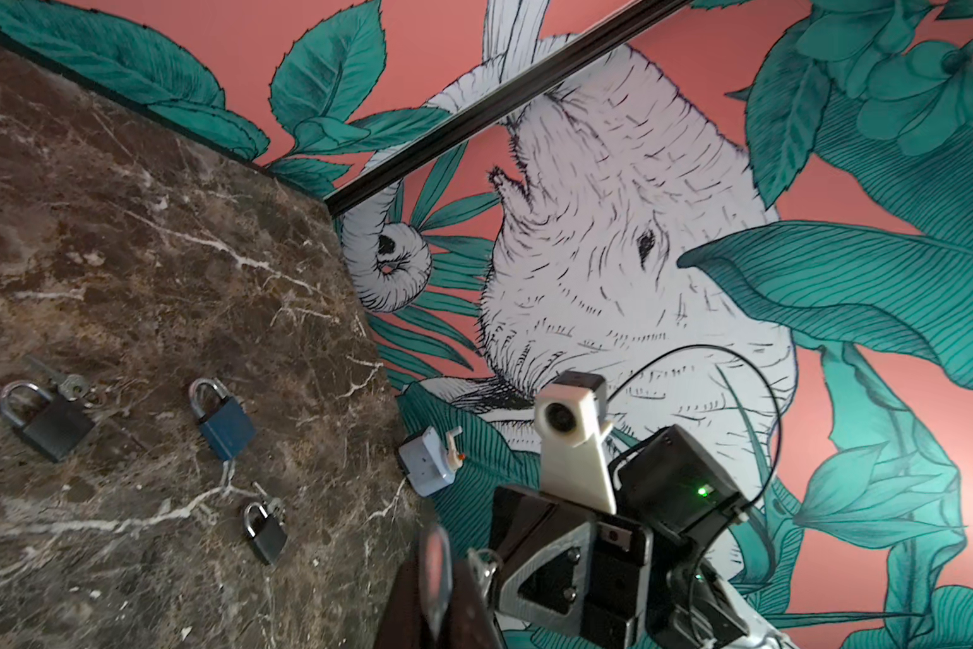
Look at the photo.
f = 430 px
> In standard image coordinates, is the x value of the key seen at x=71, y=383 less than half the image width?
yes
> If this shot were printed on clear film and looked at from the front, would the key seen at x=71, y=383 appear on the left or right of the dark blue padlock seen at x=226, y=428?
left
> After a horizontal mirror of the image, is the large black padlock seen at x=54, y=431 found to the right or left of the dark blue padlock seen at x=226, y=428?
right
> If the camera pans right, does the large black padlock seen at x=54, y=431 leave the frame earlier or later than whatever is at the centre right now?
earlier
